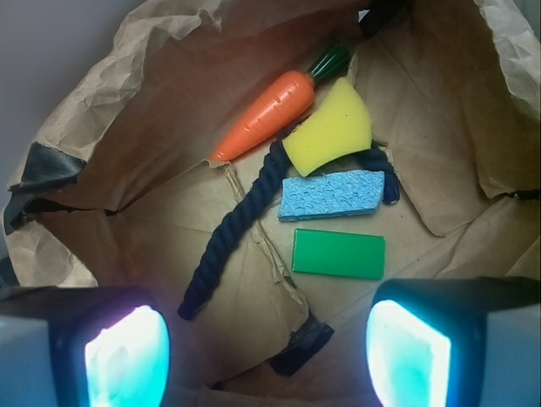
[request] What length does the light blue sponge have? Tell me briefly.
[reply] Probably 0.064 m.
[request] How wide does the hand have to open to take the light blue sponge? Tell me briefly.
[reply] Somewhere near 0.028 m.
